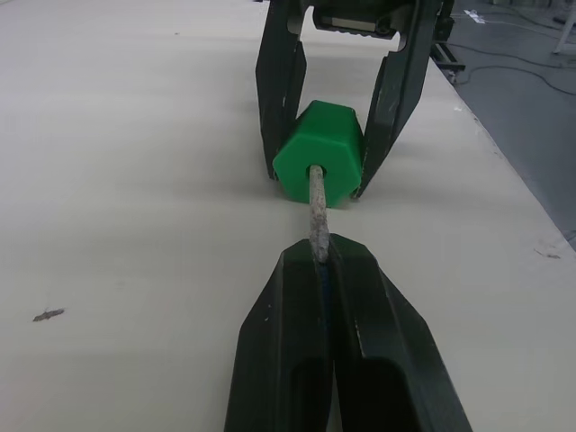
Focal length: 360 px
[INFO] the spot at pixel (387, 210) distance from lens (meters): 0.133
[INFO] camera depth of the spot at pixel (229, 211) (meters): 0.128
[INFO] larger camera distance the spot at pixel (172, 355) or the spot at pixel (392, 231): spot at pixel (392, 231)
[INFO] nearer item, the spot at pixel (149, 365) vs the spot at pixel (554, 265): spot at pixel (149, 365)
